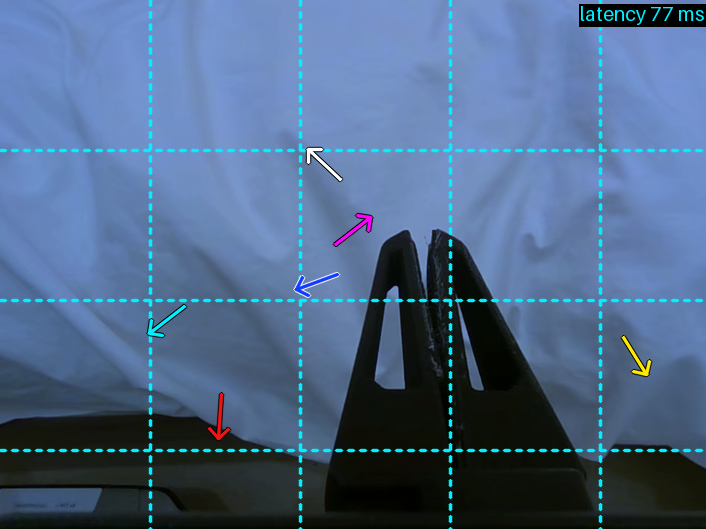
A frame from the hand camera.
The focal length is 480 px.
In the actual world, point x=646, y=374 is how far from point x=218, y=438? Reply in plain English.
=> Straight line: 65.0 centimetres.
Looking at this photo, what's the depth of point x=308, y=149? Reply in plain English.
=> The depth is 27.2 centimetres.
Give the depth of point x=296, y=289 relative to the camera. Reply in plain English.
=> About 27.3 centimetres.
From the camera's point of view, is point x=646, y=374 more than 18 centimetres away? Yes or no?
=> Yes.
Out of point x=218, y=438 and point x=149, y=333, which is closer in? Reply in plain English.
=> Point x=149, y=333 is nearer.
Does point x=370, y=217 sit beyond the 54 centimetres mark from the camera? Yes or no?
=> No.
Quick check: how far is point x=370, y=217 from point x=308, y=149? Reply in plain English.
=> Close to 5.2 centimetres.
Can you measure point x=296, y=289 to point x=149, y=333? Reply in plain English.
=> Somewhere around 10.2 centimetres.
